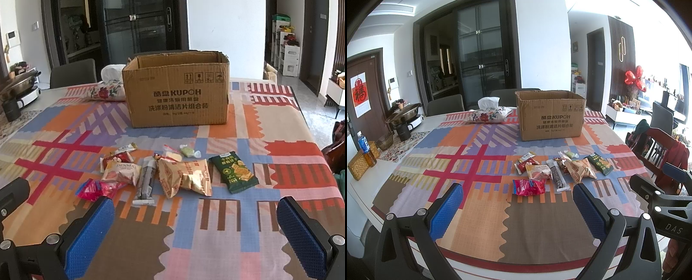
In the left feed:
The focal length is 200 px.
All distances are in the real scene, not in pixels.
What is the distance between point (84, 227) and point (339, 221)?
320mm

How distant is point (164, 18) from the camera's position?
4.657ft

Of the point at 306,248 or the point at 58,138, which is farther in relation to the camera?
the point at 58,138

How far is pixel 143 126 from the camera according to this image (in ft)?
1.571

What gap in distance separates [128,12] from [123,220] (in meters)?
1.753

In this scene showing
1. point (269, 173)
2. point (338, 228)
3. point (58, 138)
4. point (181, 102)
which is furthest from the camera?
point (58, 138)

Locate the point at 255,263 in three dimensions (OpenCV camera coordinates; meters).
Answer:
(0.095, 0.151, 0.188)

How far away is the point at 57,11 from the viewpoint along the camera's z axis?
5.191ft

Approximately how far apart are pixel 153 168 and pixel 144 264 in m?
0.166

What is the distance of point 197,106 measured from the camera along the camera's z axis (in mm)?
433

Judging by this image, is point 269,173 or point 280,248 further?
point 269,173

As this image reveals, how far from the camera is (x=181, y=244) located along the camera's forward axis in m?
0.228

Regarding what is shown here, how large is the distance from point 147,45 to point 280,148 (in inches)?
62.46

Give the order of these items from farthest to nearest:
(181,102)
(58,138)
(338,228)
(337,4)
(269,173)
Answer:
(337,4) > (58,138) > (181,102) > (269,173) > (338,228)

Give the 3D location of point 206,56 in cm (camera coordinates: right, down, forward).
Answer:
(8.9, -22.6, 49.6)

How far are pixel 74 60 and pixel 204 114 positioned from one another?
2415mm

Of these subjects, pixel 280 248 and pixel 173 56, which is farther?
pixel 173 56

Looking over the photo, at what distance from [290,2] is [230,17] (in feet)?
10.029

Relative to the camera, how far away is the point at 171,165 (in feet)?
0.984

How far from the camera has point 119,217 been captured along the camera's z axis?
0.900ft

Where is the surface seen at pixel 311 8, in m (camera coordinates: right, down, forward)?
(2.235, -2.235, 2.127)

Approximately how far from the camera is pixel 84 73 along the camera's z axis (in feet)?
3.386

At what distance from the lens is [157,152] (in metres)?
0.397
